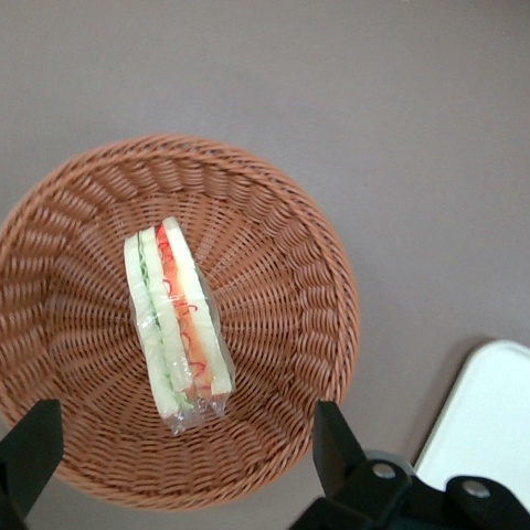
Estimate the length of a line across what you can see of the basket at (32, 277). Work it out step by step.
Physical size: about 28.8 cm
Edge pixels: (34, 189), (304, 453)
Apparent size = sqrt((304 - 34)^2 + (453 - 189)^2) = 378 px
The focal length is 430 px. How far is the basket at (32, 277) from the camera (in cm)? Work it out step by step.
Distance = focal length * physical size / apparent size = 430 * 28.8 / 378 = 32.8 cm
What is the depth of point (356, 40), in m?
0.364
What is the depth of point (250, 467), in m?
0.346
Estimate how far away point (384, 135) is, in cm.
37.2
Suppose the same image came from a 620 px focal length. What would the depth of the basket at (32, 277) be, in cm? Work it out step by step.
Distance = focal length * physical size / apparent size = 620 * 28.8 / 378 = 47.2 cm
